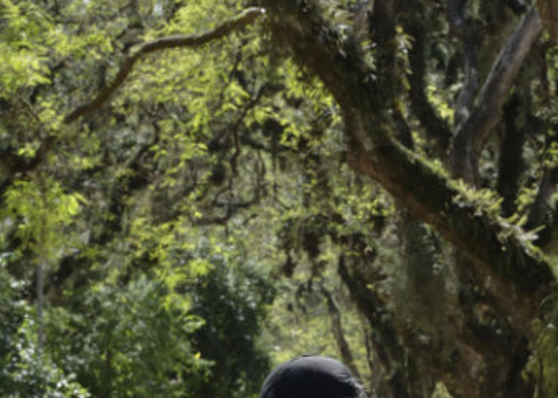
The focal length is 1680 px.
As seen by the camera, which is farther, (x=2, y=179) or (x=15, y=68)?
(x=2, y=179)

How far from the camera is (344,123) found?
43.4 feet

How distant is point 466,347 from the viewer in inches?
821

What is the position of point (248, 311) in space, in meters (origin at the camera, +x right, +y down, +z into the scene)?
(-0.93, 3.42, 51.30)

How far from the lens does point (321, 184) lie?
22.4 meters

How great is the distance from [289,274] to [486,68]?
20.8ft

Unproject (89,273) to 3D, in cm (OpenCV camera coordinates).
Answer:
(-410, 161, 3656)

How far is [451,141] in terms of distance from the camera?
60.8 ft

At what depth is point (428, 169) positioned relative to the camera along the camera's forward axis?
42.6ft

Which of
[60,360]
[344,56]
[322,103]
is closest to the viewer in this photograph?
[344,56]

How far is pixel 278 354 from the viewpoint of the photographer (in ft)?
261

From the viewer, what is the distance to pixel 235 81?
2160 centimetres

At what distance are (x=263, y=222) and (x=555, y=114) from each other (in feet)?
38.6

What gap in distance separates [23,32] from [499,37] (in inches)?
263

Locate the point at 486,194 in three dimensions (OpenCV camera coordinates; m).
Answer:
(1.64, -0.04, 13.30)

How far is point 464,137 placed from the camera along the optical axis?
18.0 m

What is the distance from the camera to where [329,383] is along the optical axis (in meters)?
3.43

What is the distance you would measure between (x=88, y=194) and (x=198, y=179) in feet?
15.0

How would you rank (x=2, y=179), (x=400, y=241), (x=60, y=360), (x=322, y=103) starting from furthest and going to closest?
(x=60, y=360) > (x=2, y=179) > (x=400, y=241) > (x=322, y=103)

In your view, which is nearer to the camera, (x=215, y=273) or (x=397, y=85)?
(x=397, y=85)

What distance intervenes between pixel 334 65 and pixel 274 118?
9390mm

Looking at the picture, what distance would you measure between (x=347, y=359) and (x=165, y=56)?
2726 cm
